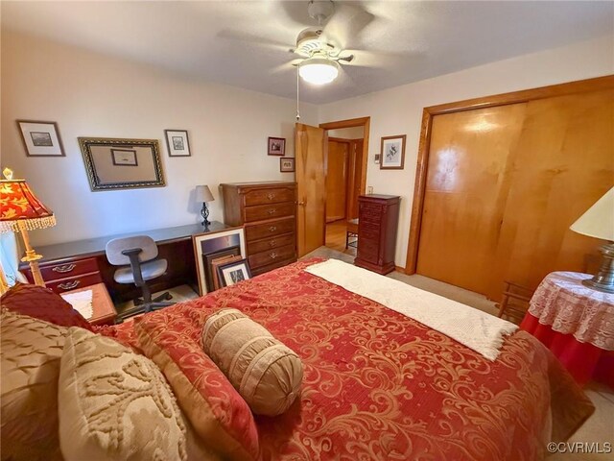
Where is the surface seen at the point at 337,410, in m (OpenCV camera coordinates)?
(0.10, 0.61, 0.83)

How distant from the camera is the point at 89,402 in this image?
1.58ft

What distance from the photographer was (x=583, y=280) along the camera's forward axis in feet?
5.47

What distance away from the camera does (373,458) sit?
27.1 inches

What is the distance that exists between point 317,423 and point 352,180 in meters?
5.83

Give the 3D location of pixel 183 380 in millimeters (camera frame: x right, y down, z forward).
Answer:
(-348, 424, 691)

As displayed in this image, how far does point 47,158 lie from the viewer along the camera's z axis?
2109mm

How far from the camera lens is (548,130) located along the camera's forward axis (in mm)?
2119

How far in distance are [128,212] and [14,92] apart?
118cm

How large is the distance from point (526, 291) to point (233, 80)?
3.67 meters

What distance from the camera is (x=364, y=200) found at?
3287 millimetres

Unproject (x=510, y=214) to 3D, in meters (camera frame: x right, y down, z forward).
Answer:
(2.02, -0.16, 2.42)

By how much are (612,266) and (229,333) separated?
235 cm

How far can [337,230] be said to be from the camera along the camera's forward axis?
5520 millimetres

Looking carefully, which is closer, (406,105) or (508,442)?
(508,442)

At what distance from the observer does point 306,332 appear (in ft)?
3.93

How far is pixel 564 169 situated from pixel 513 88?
0.87m

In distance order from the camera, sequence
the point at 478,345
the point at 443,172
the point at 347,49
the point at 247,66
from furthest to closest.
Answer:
the point at 443,172 → the point at 247,66 → the point at 347,49 → the point at 478,345

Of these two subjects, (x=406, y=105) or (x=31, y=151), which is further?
(x=406, y=105)

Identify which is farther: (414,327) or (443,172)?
(443,172)

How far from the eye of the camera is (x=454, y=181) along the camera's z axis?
2.81 metres

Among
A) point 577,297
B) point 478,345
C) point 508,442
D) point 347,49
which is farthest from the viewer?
point 347,49

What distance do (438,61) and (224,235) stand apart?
2793 millimetres
